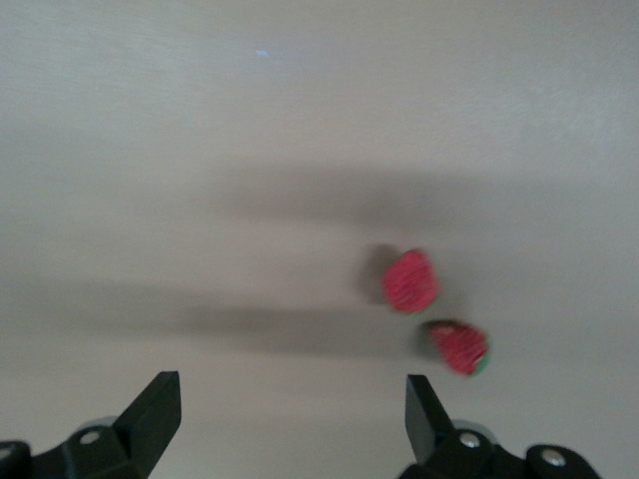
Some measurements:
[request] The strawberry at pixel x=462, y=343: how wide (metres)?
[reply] I'd estimate 0.031 metres.
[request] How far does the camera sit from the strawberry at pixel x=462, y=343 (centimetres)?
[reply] The camera is 23.0 centimetres from the strawberry at pixel x=462, y=343.
